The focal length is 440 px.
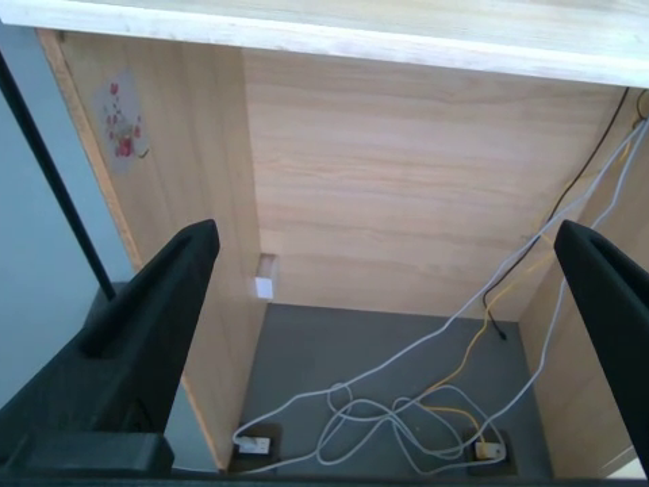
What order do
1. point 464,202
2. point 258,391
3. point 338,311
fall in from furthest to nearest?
1. point 338,311
2. point 258,391
3. point 464,202

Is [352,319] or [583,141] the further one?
[352,319]

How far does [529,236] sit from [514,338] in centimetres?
35.8

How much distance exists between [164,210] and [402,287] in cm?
83.7

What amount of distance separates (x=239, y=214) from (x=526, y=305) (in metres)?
0.843

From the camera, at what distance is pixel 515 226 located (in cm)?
106.7

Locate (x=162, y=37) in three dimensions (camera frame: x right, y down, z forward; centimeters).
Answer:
(-9.2, -11.8, 27.2)

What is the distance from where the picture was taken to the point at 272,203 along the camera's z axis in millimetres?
1078

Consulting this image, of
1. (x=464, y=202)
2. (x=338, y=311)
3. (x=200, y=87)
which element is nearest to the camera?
(x=200, y=87)

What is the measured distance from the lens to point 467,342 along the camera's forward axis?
1.269 meters

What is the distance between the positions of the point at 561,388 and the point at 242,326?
772mm

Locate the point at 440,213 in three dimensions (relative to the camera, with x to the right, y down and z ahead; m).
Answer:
(0.275, -0.071, 1.055)

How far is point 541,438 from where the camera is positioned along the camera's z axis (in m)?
1.103

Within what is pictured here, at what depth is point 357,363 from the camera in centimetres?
123.8

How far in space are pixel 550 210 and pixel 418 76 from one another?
1.516ft

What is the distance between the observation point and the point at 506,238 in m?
1.096

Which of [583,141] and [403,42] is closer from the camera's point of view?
[403,42]

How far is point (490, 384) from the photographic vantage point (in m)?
1.190

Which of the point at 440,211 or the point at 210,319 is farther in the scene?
the point at 440,211

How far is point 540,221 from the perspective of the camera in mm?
1046

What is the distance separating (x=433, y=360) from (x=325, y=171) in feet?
2.016

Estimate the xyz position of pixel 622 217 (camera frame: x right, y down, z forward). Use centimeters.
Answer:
(60.0, -5.3, 87.3)

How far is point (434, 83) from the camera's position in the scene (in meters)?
0.838
